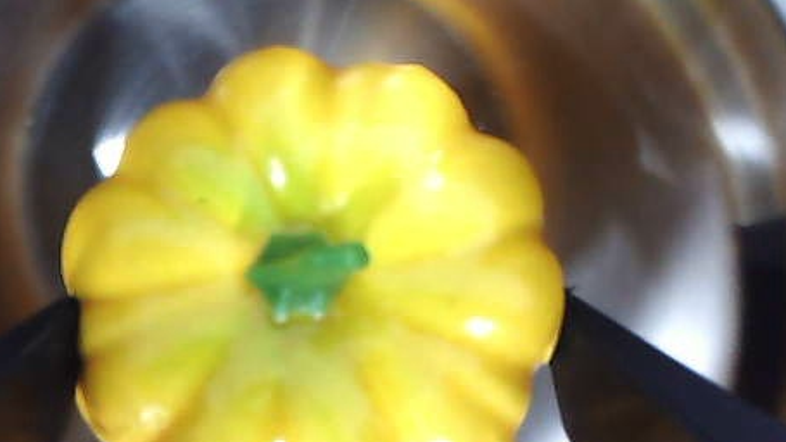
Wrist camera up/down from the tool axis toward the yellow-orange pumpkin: up
